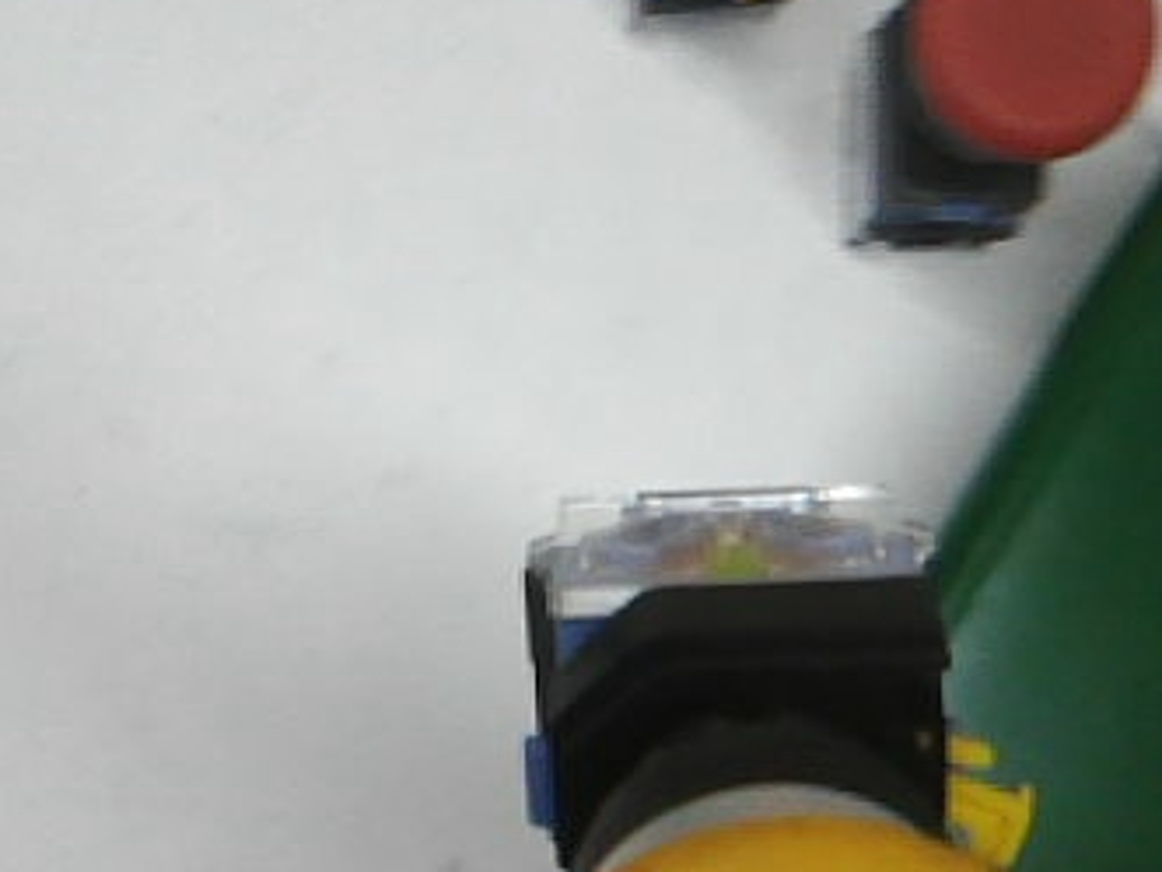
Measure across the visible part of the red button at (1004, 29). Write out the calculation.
True size ≈ 3.7 cm
Edges: (911, 29), (1156, 29)
Size in pixels = 1156 − 911 = 245 px
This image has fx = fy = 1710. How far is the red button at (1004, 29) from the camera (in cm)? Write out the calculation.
Depth = focal length × true size ÷ size in pixels = 1710 × 3.7 ÷ 245 = 25.8 cm
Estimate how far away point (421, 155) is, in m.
0.317
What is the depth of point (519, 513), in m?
0.322
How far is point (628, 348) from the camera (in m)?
0.323
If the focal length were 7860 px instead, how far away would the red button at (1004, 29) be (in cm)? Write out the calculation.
Depth = focal length × true size ÷ size in pixels = 7860 × 3.7 ÷ 245 = 118.7 cm
